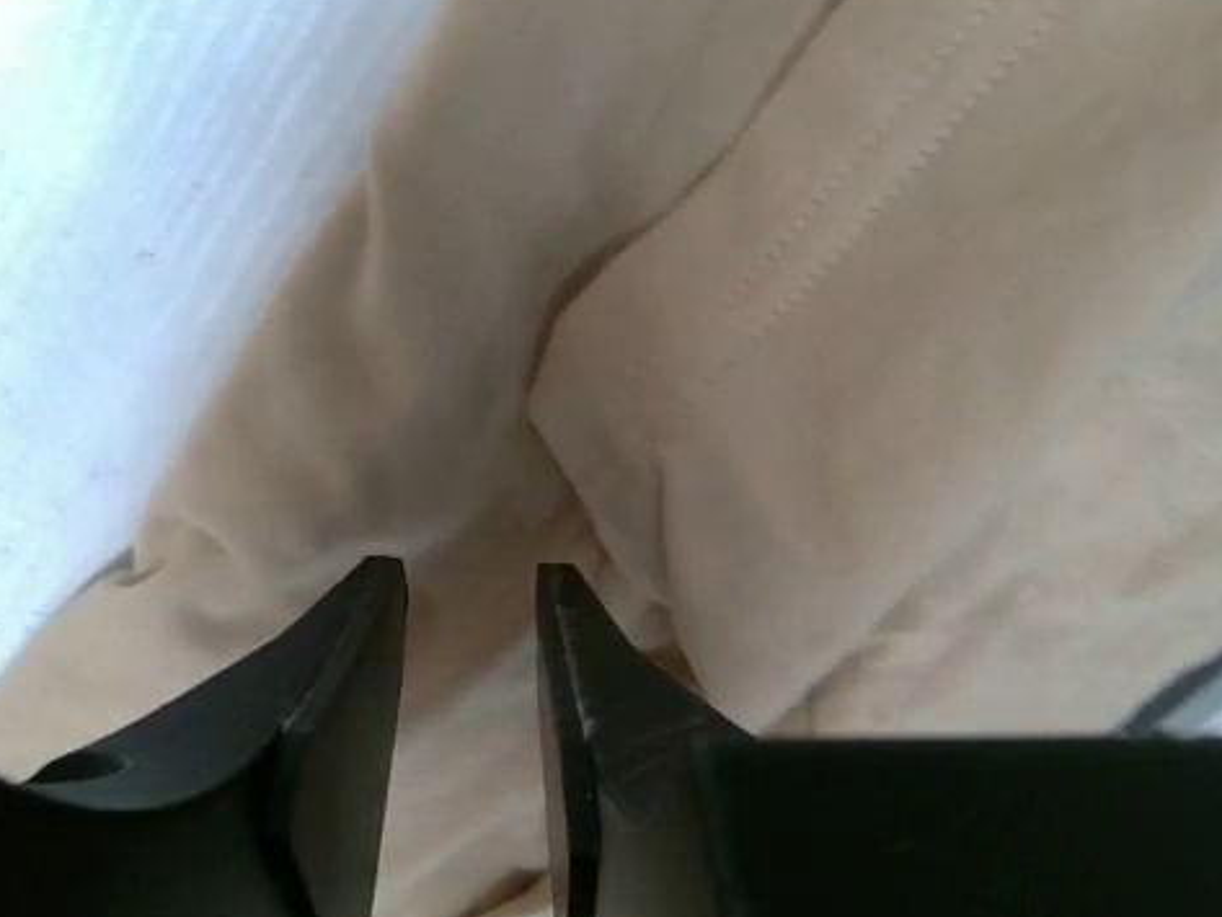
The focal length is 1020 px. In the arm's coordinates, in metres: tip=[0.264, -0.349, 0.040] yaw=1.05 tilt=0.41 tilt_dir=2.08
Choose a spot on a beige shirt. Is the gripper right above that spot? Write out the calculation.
Beige shirt: at (835, 254)
Going straight down, the gripper lands at: (450, 531)
Offset right in the image ≈ 0.054 m
Offset up in the image ≈ 0.044 m
Image right, in the arm's axes = (cos(yaw), sin(yaw)) = (cos(1.05), sin(1.05)) = (0.498, 0.867)
Image up, in the arm's axes = (-sin(yaw), cos(yaw)) = (-0.867, 0.498)
Move = offset right · image right + offset up · image up = 0.054 · (0.498, 0.867) + 0.044 · (-0.867, 0.498) = (-0.011, 0.069) m
Goal = tip + move = (0.264, -0.349) + (-0.011, 0.069) = (0.253, -0.280) m
Distance to move = √((-0.011)² + 0.069²) = 0.070 m
Lined up (within 0.02 m)? 0.070 ≥ 0.02, so no
